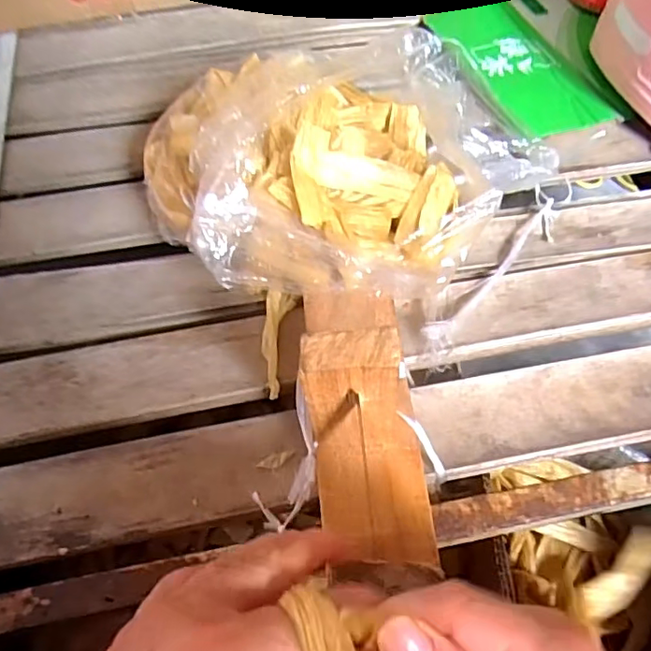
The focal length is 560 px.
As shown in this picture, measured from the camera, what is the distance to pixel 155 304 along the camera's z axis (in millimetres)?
396

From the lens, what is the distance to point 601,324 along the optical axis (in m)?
0.381

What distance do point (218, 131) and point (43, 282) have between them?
187mm

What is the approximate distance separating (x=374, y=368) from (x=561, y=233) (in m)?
0.268

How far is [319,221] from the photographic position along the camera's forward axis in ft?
1.204

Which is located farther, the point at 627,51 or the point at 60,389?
the point at 627,51

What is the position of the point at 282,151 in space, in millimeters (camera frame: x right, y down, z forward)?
(-31, -122, 393)

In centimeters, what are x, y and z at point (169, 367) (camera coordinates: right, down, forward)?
(-10.4, 2.8, 37.1)

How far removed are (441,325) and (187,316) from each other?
0.576ft

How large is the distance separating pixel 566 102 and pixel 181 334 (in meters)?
0.394

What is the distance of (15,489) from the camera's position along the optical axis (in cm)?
33.2

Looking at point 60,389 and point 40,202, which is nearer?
point 60,389

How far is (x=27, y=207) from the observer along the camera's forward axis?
449mm

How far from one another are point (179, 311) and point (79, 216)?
0.126 meters

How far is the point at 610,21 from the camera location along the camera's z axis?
47.9cm

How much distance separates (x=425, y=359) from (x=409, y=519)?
10.7 centimetres

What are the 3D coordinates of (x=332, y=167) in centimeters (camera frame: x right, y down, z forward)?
(0.5, -10.8, 38.3)

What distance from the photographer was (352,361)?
23.1cm

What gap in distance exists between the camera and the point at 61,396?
14.28 inches

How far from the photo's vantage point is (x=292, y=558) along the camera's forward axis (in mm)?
223

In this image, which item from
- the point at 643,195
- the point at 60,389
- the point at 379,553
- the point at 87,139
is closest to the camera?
the point at 379,553

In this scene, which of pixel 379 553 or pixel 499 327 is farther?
pixel 499 327

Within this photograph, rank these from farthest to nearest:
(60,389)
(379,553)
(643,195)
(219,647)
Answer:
(643,195), (60,389), (379,553), (219,647)
